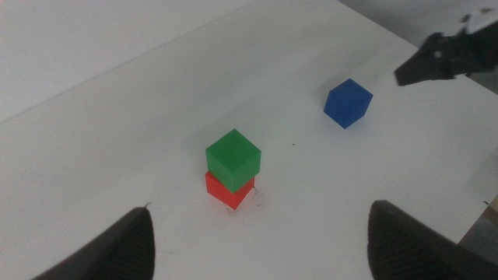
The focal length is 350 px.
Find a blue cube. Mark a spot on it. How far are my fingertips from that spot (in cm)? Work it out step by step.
Where the fingertips would meet: at (263, 226), depth ~ 11.9 cm
Blue cube: at (348, 100), depth ~ 54.7 cm
Ahead = object depth - fingertip depth = 54.7 - 11.9 = 42.8 cm
Right of the fingertips ~ 14.4 cm
Down from the fingertips ~ -9.2 cm
Distance = sqrt(ahead**2 + right**2 + down**2) = sqrt(42.8**2 + 14.4**2 + (-9.2)**2) = 46.1 cm
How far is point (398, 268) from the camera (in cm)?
9.7
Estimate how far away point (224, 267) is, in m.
0.45
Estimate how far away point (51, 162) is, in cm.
54.3
